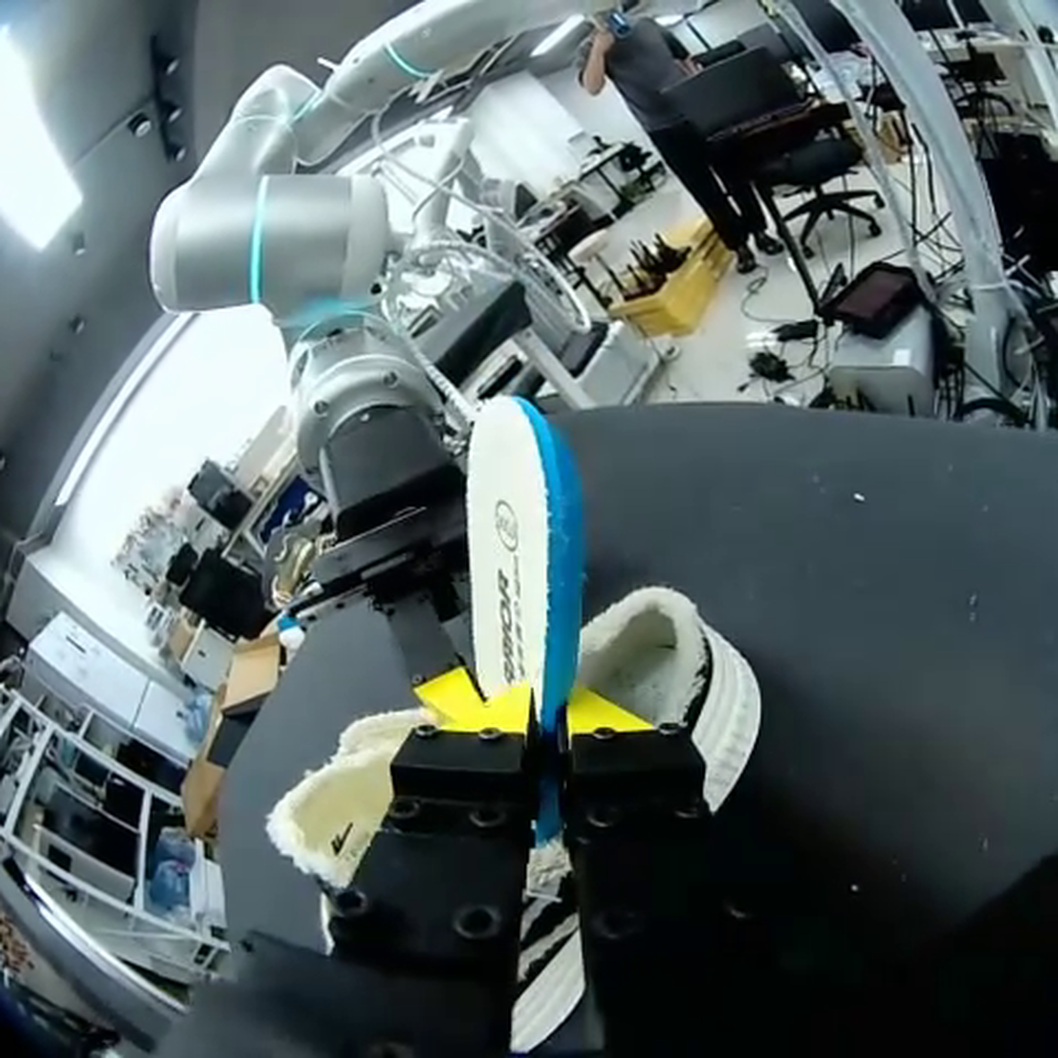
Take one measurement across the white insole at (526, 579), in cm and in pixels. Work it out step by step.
Real size ≈ 7.0 cm
Endpoints: (519, 396), (532, 696)
Size in the image = sqrt((532 - 519)^2 + (696 - 396)^2) = 300 px
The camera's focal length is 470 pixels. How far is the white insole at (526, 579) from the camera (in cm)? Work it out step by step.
Distance from the camera = focal length * real size / size in the image = 470 * 7.0 / 300 = 11.0 cm
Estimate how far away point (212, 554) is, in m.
2.727
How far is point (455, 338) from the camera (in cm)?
120.6
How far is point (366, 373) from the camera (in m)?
0.243
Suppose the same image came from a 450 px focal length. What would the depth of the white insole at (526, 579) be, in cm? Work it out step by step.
Distance from the camera = focal length * real size / size in the image = 450 * 7.0 / 300 = 10.5 cm
